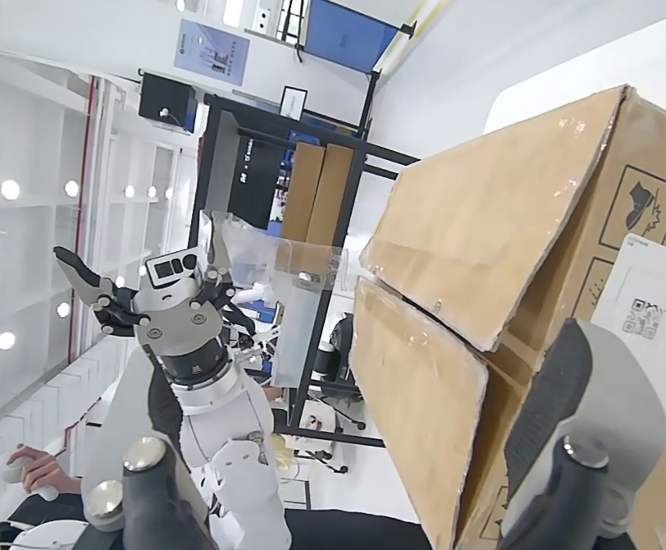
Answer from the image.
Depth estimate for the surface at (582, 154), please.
About 0.159 m.

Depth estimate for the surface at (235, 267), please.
About 0.353 m.

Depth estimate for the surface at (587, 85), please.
About 0.404 m.

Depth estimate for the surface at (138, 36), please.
About 4.015 m.

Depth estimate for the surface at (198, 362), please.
About 0.373 m.

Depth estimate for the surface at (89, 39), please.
About 3.994 m.

